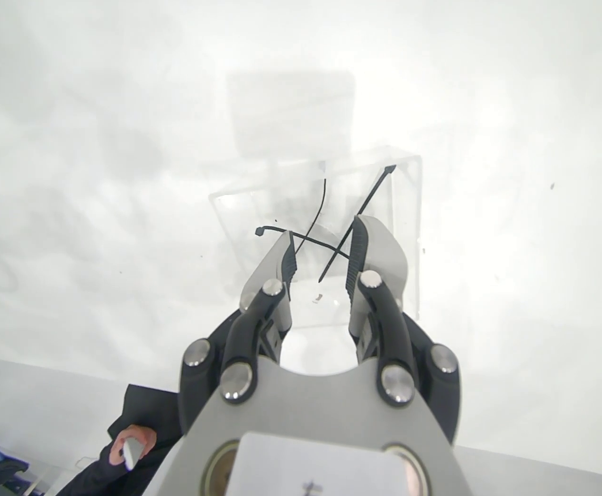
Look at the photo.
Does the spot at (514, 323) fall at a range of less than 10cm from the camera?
No
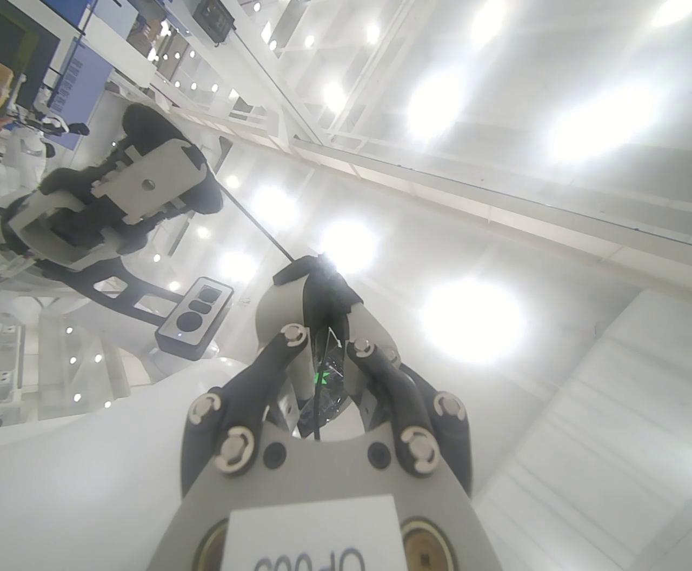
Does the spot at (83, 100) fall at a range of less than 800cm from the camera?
Yes
